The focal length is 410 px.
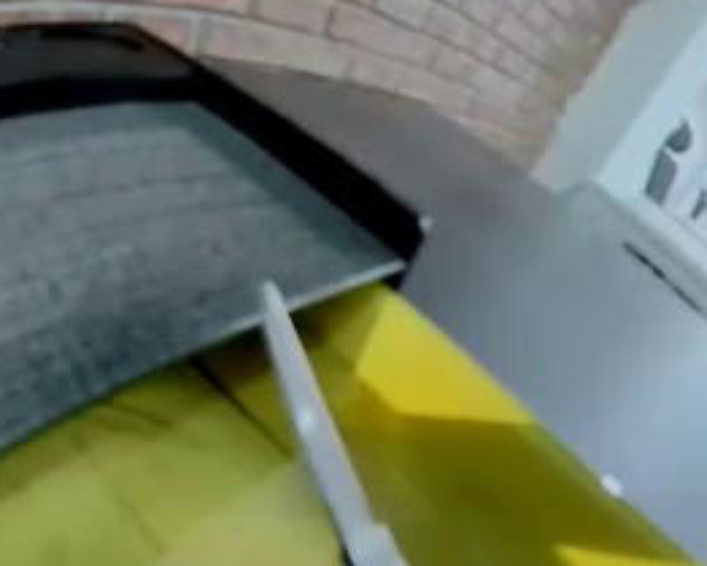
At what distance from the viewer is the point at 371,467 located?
139 mm

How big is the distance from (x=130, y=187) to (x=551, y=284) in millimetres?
317

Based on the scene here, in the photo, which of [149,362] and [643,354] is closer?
[149,362]

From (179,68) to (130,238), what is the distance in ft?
0.403

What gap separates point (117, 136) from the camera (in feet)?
0.502

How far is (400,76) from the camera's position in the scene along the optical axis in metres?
0.690

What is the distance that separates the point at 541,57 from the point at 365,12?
1.727ft

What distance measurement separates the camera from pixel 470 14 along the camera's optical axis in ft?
2.201

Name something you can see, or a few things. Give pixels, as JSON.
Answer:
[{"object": "yellow container", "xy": [79, 526]}]

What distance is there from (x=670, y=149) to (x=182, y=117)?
2227 millimetres

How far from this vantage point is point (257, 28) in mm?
501

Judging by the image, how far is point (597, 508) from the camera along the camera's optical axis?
0.113m

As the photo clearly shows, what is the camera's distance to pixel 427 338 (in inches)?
5.79

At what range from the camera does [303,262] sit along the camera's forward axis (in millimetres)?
128

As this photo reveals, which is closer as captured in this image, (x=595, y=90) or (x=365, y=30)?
(x=365, y=30)

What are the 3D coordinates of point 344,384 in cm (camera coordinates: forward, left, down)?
(16.5, 0.5, 4.1)

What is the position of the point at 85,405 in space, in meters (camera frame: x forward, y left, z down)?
(0.073, 0.053, 0.021)

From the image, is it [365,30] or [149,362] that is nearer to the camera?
[149,362]
